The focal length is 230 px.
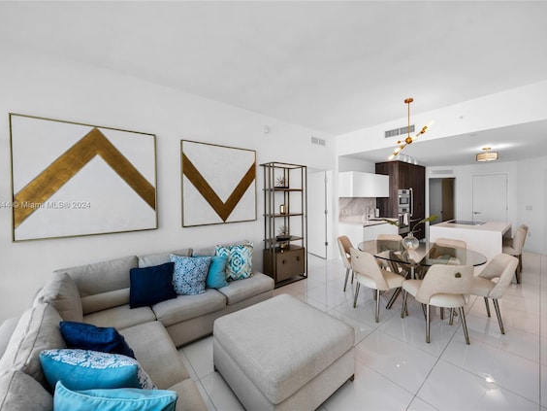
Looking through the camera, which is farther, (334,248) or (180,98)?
(334,248)

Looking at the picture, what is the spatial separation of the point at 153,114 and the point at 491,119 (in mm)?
4669

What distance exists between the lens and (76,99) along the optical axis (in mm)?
2482

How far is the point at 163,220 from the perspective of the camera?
3031 mm

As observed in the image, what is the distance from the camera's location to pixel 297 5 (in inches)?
69.6

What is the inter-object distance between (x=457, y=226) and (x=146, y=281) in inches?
206

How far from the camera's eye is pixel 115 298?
2.31m

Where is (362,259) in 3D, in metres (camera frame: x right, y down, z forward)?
(1.08, 0.66, 2.73)

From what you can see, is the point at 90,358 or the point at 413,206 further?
the point at 413,206

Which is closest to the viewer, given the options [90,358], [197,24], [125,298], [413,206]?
[90,358]

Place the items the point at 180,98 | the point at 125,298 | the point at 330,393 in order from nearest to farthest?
the point at 330,393 → the point at 125,298 → the point at 180,98

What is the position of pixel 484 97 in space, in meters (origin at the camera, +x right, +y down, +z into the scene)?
(3.07, -1.56, 3.25)

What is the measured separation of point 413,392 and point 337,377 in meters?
0.62

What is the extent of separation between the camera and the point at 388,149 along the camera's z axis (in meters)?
4.62

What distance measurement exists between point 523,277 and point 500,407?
3.74 meters

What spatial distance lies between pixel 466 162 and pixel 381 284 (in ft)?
19.9

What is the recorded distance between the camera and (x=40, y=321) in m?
1.29

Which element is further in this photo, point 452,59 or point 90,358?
point 452,59

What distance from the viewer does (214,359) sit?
1964 millimetres

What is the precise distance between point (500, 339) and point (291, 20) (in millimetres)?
3697

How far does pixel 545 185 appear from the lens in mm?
5328

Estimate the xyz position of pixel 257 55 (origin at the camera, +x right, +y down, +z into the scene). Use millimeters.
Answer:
(-165, -1573, 2389)

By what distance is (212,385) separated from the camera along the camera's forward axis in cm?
186
